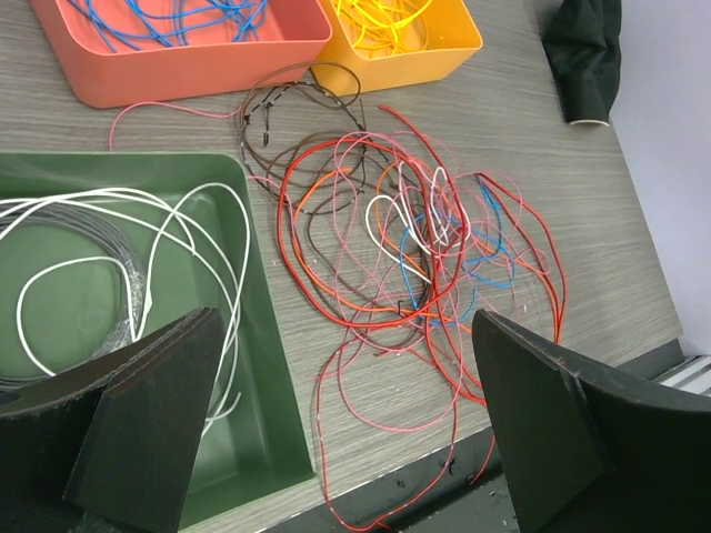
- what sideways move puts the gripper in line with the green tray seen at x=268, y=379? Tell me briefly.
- About 5.2cm to the left, I think.
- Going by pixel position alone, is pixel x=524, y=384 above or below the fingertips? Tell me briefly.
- Pixel x=524, y=384 appears below the fingertips in the shot.
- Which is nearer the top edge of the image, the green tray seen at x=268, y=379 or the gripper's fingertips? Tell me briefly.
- The gripper's fingertips are closer to the top edge than the green tray seen at x=268, y=379.
